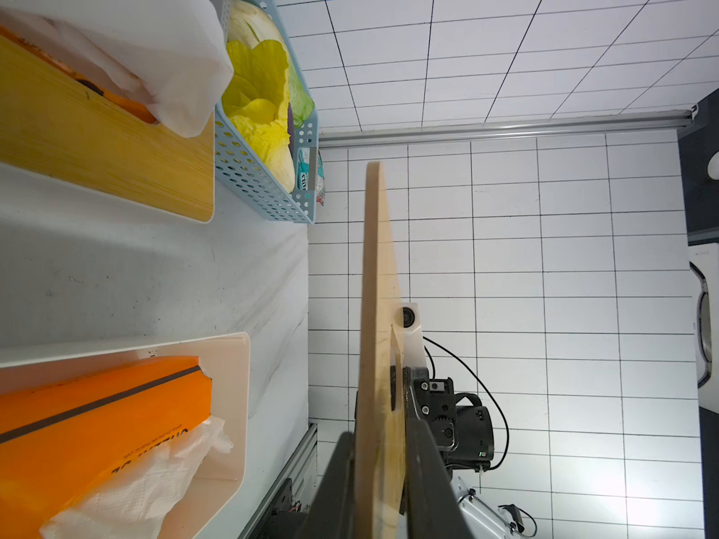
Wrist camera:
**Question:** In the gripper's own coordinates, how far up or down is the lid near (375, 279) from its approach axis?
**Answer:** Up 4.4 centimetres.

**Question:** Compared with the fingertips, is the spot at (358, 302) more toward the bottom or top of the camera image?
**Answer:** Top.

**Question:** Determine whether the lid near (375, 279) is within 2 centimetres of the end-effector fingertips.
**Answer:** No.

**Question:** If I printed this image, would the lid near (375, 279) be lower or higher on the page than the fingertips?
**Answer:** Higher.

